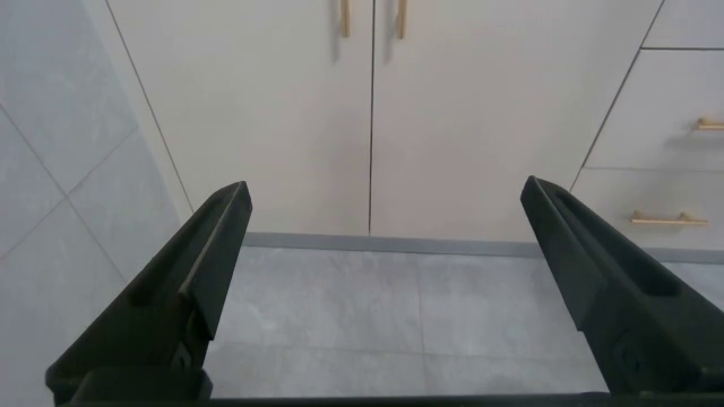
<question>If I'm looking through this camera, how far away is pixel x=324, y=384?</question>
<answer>77.0 centimeters.</answer>
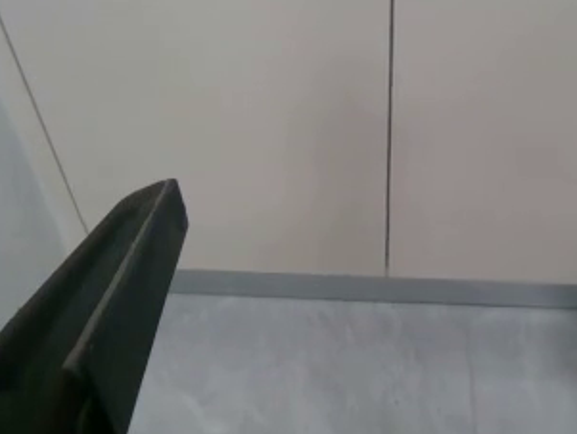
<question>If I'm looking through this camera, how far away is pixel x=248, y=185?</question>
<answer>81.1 centimeters.</answer>
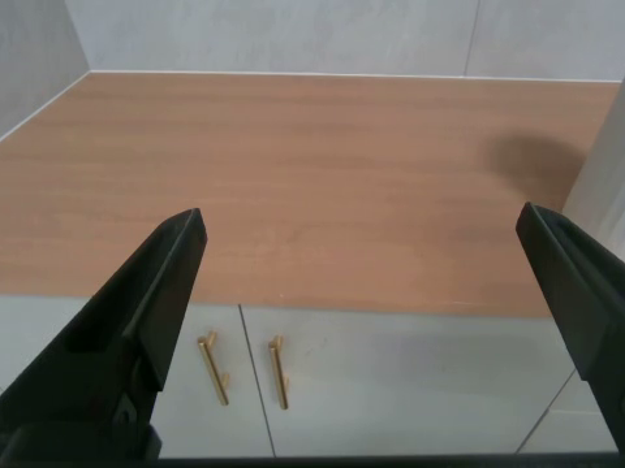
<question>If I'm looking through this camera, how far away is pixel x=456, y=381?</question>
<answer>55.6 centimeters.</answer>
